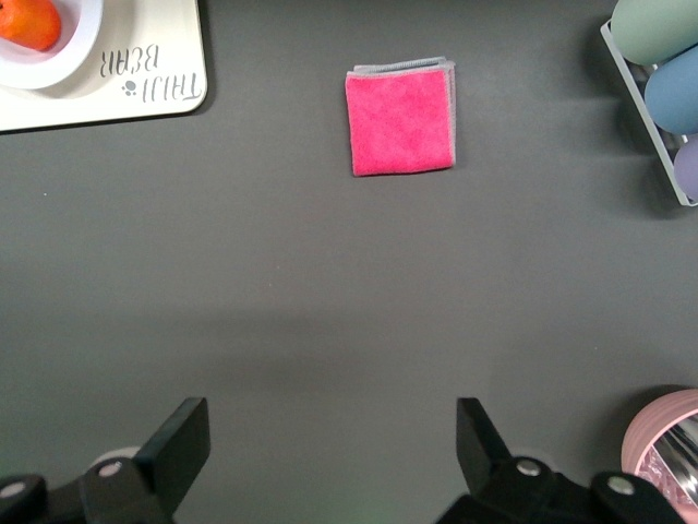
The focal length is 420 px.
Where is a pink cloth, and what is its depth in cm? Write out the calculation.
Pixel: (400, 104)
Endpoints: (398, 64), (408, 172)
Size in the image = √((408 − 398)² + (172 − 64)²) = 108 px
Real size ≈ 12.4 cm
Distance = focal length × real size / size in the image = 420 × 12.4 / 108 = 48.2 cm
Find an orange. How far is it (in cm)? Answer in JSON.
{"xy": [29, 22], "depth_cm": 49.3}
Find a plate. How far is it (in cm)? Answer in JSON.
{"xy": [25, 68], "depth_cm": 54.7}
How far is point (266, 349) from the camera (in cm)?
57.4
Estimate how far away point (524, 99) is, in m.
0.477
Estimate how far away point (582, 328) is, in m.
0.513
